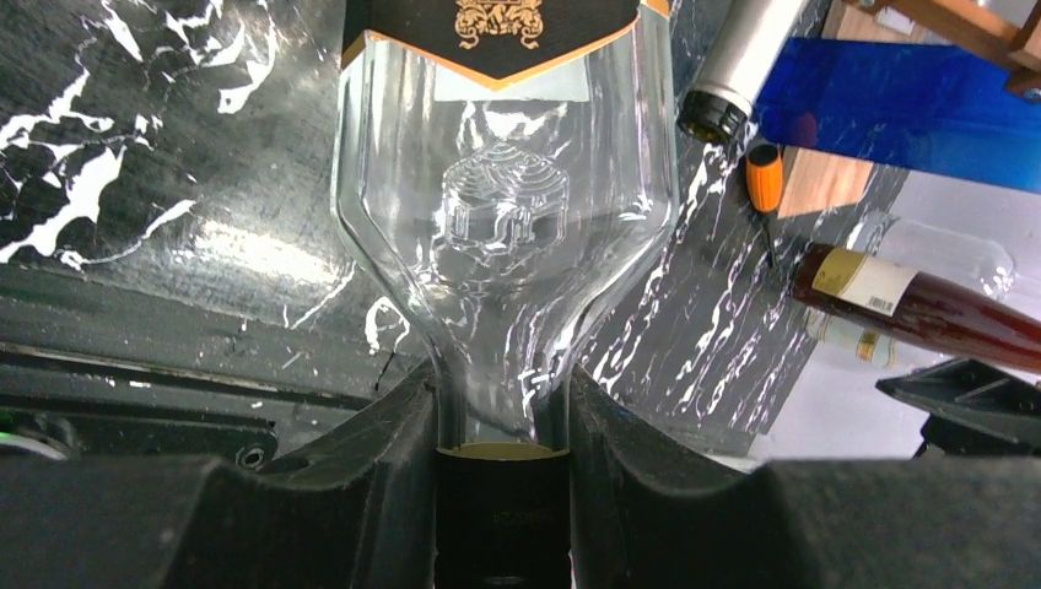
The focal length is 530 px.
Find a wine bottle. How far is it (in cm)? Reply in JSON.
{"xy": [894, 300], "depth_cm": 53.1}
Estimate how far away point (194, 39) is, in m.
0.167
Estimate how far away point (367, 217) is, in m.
0.101
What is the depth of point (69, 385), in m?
0.184
